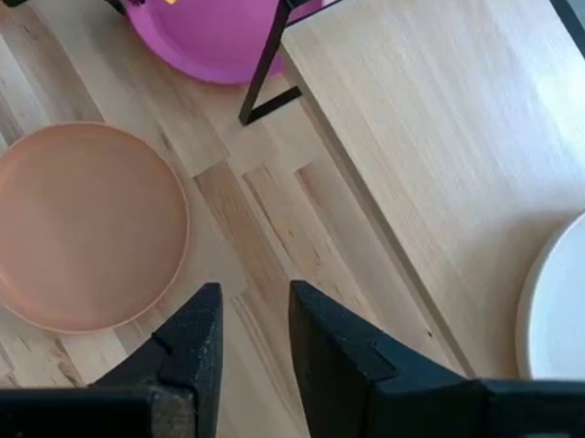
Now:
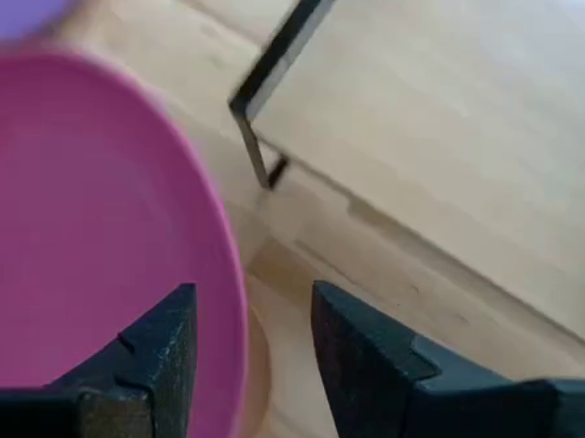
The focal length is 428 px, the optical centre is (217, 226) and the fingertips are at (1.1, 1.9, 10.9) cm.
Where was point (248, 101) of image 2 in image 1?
[296, 5]
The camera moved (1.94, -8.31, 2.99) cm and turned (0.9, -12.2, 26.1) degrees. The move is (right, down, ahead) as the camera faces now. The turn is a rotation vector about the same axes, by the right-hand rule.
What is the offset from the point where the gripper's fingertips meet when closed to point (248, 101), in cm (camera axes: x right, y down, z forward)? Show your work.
In image 1: (296, 5)
Lens distortion: small
With the camera's turn undone = (296, 5) rotated by (-0.9, 12.2, -26.1) degrees = (281, -28)
Disparity in y = -28 - 101 = -129 px
Pixels from centre = -28 - 226 = -254 px
Depth = (focal length * move down - pixels from centre * move ahead) / disparity = (428 * (-8.31) - (-254) * 2.99) / (-129) = (-3556.68 - (-759.46)) / (-129) = -2797.22 / (-129) = 21.7 cm
Right of the camera = (x - centre x) * depth / focal length = (248 - 217) * 21.7 / 428 = 1.6 cm
Down from the camera = (y - centre y) * depth / focal length = (101 - 226) * 21.7 / 428 = -6.3 cm
From the fingertips = (right, down, depth) - fingertips = (1.6, -6.3, 21.7) - (1.1, 1.9, 10.9) = (0.5, -8.2, 10.8) cm
Between the fingers? no
